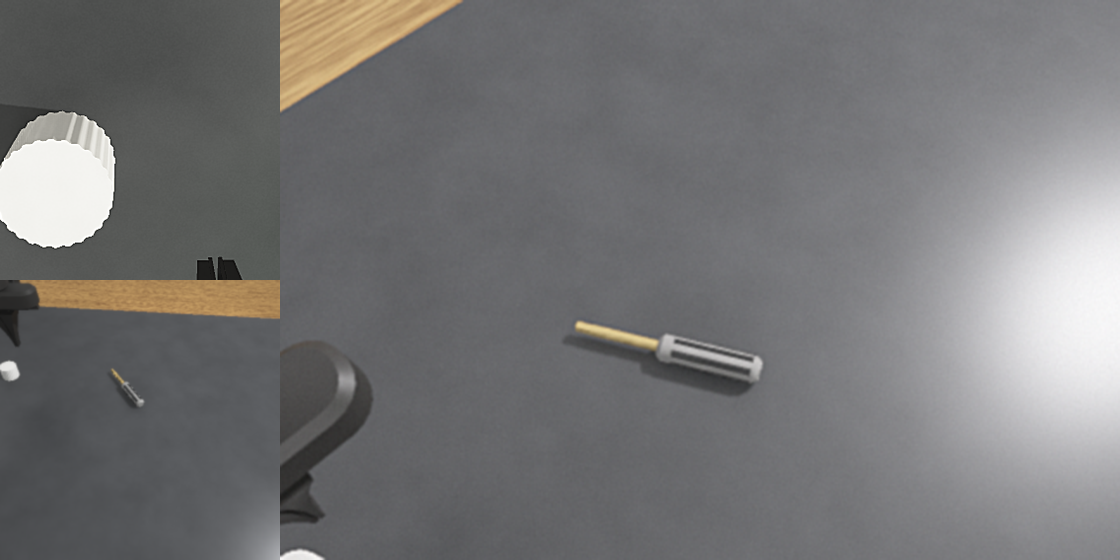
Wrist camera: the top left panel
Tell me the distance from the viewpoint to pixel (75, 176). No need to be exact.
14 cm
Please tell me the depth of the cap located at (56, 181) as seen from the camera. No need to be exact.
14 cm
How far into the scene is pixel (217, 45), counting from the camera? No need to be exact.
16 cm
